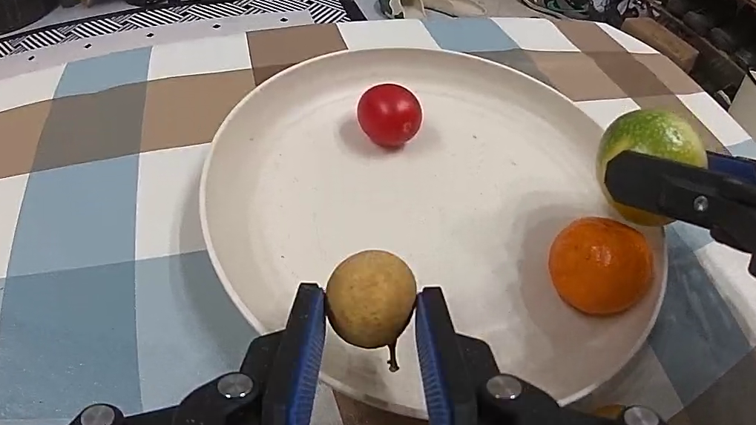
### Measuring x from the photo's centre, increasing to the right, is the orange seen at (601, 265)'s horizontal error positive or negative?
positive

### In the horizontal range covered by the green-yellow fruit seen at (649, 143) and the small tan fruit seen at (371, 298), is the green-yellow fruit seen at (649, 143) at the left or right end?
right

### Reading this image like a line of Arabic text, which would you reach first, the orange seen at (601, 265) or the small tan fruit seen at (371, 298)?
the orange

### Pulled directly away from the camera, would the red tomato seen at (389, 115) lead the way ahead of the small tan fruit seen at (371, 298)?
yes

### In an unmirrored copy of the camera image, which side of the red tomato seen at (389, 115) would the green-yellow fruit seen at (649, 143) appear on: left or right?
right

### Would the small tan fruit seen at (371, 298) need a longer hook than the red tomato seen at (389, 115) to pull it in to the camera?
no

